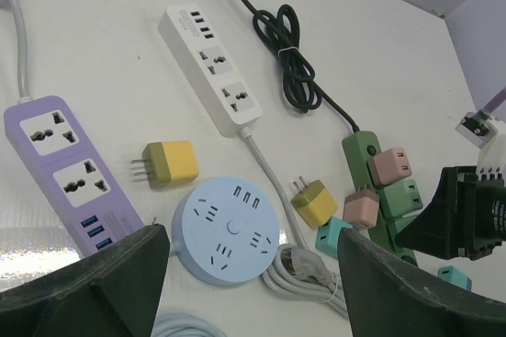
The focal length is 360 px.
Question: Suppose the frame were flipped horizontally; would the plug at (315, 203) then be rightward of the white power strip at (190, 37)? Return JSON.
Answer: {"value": "no"}

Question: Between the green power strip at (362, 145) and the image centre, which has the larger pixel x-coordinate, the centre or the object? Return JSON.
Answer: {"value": "the object"}

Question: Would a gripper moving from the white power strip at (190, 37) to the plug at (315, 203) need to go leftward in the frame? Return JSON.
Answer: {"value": "no"}

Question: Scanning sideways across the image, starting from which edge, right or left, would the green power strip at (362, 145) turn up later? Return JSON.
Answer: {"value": "left"}

